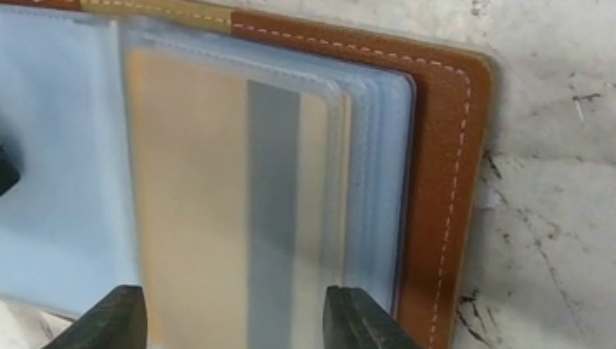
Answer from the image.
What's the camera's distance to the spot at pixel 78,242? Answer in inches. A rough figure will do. about 8 inches
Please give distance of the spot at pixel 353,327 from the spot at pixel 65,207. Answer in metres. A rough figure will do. about 0.11 metres
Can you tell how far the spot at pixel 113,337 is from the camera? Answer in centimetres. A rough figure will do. about 11 centimetres
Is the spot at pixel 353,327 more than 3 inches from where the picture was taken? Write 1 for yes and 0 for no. 1
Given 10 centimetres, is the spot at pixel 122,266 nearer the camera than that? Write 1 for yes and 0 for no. 0
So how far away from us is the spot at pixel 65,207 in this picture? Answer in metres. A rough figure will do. about 0.20 metres
